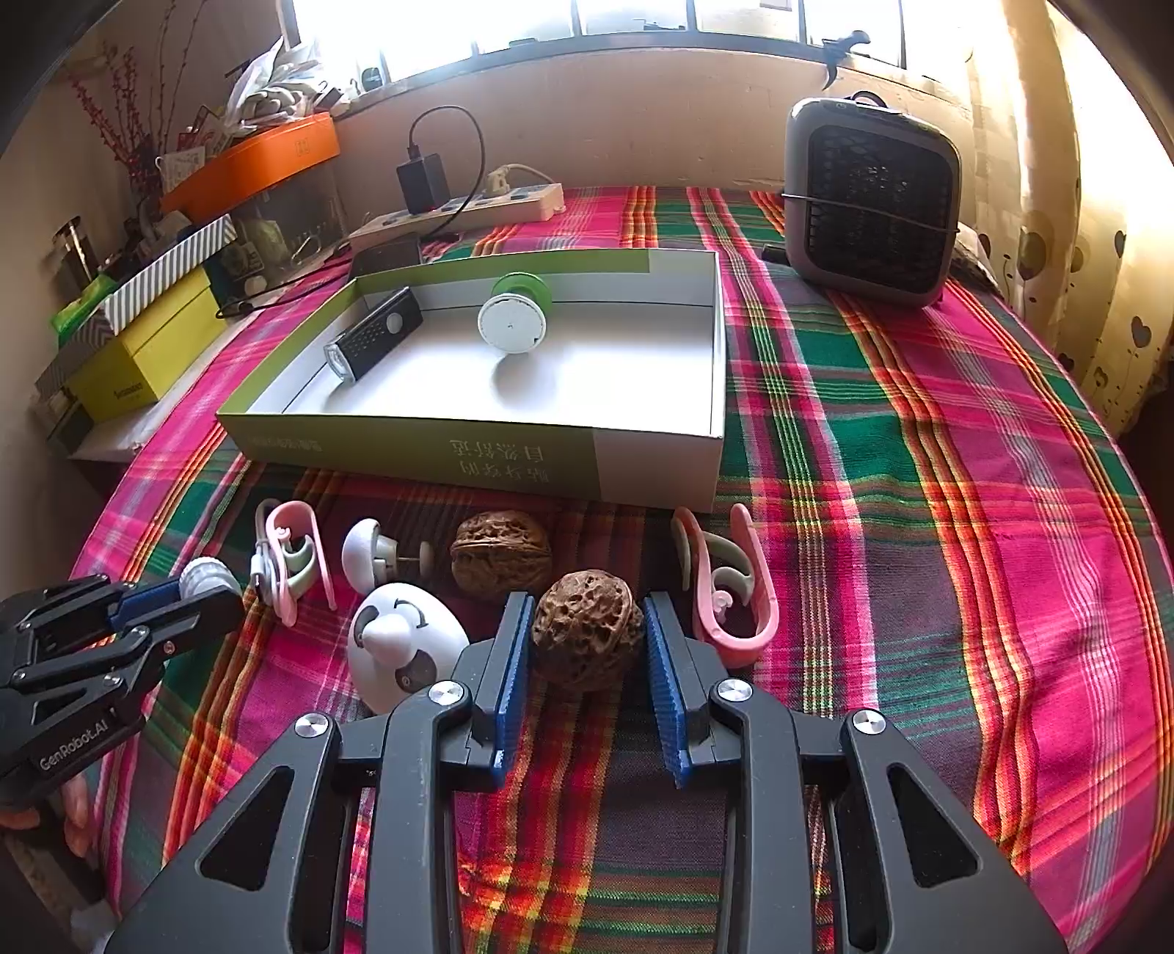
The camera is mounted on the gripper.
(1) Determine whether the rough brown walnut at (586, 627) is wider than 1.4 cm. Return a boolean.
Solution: true
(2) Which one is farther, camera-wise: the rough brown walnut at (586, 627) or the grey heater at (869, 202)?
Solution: The grey heater, by depth.
